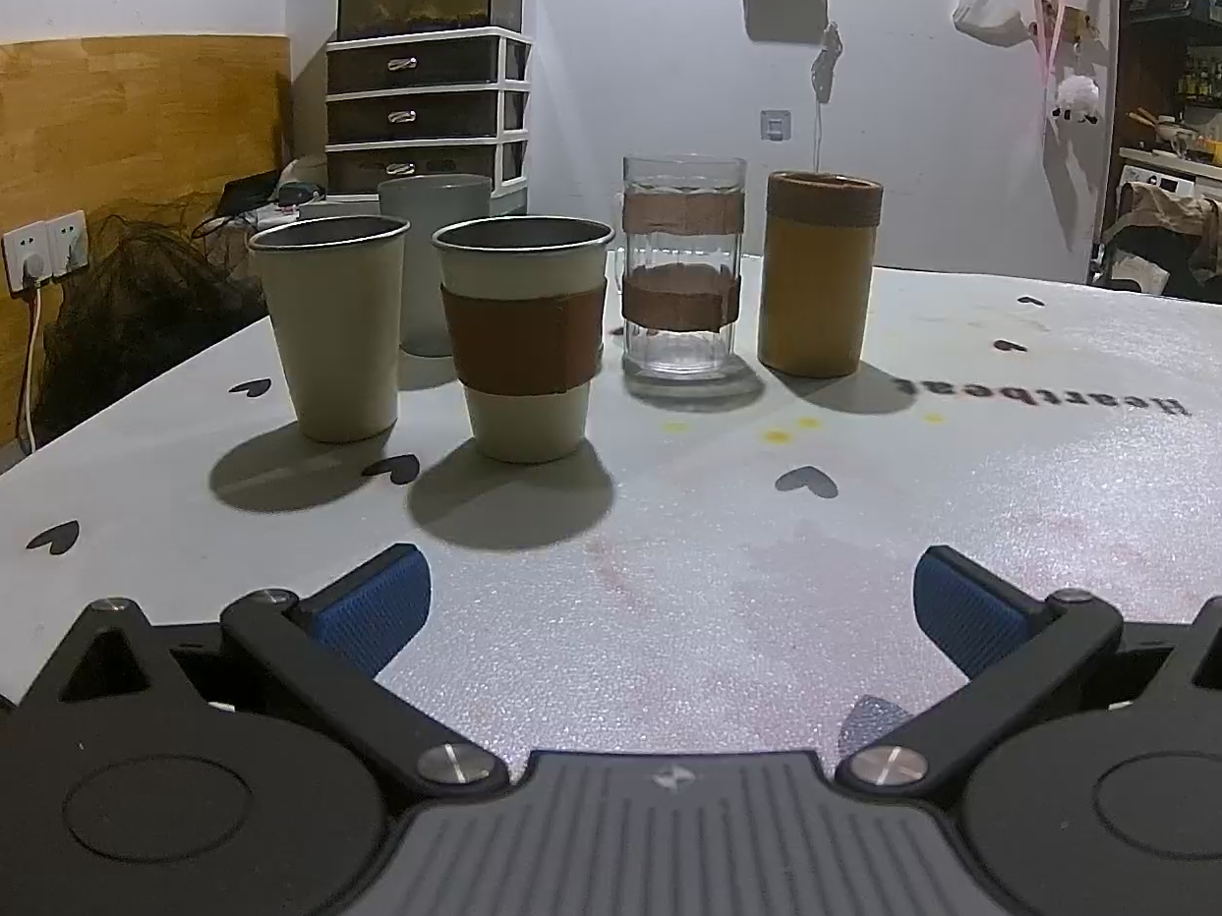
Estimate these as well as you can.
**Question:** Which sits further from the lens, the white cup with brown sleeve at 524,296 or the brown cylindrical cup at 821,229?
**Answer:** Looks like the brown cylindrical cup.

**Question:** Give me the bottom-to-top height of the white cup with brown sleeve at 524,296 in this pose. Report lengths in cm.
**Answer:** Its top is 10.2 centimetres up.

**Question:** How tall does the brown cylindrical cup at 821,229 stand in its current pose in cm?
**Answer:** I'd say 11.4 centimetres.

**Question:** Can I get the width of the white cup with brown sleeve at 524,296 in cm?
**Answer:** Approximately 6.6 centimetres.

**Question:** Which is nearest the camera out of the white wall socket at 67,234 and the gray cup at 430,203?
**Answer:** The gray cup is closer.

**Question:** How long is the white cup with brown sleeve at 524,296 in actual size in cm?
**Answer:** 12.0 centimetres, roughly.

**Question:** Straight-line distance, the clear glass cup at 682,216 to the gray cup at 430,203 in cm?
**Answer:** Straight line: 16.0 centimetres.

